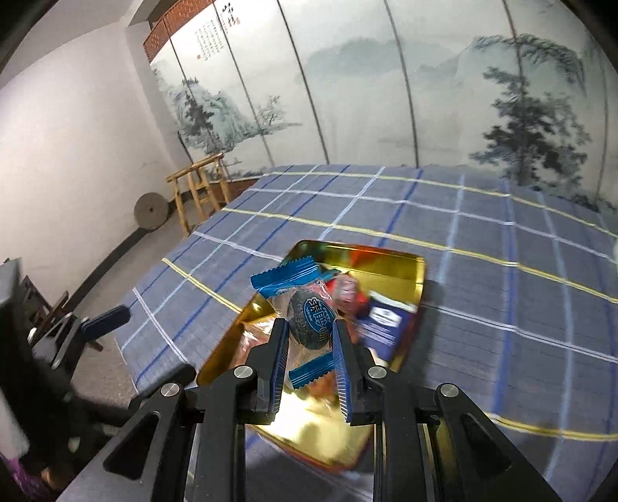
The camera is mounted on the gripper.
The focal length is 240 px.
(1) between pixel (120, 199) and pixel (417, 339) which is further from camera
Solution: pixel (120, 199)
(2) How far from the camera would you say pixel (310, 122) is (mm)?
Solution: 1206 mm
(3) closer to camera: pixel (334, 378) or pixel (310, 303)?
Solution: pixel (310, 303)
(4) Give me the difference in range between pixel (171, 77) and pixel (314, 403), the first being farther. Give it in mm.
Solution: 1211 mm
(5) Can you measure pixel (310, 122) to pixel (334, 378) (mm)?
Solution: 1301 mm
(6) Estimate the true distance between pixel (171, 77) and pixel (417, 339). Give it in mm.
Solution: 2345 mm
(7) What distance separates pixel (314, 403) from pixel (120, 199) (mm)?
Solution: 3332 mm
